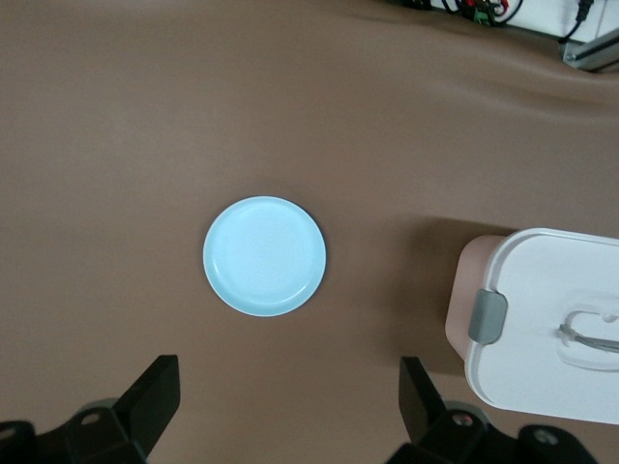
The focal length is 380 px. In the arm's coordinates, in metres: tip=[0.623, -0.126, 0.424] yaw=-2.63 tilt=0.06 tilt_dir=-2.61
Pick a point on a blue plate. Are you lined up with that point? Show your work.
Blue plate: at (266, 255)
Spot straight below the gripper: (289, 252)
Error right in the picture ≈ -0.036 m
Error up in the picture ≈ -0.004 m
Picture right, in the arm's axes = (cos(yaw), sin(yaw)) = (cos(-2.63), sin(-2.63)) = (-0.872, -0.490)
Picture up, in the arm's axes = (-sin(yaw), cos(yaw)) = (0.490, -0.872)
Move = error right · picture right + error up · picture up = -0.036 · (-0.872, -0.490) + (-0.004) · (0.490, -0.872) = (0.029, 0.021) m
Target = tip + move = (0.623, -0.126) + (0.029, 0.021) = (0.652, -0.105) m
Length of the move = √(0.029² + 0.021²) = 0.036 m
Lined up (within 0.02 m)? 0.036 ≥ 0.02, so no
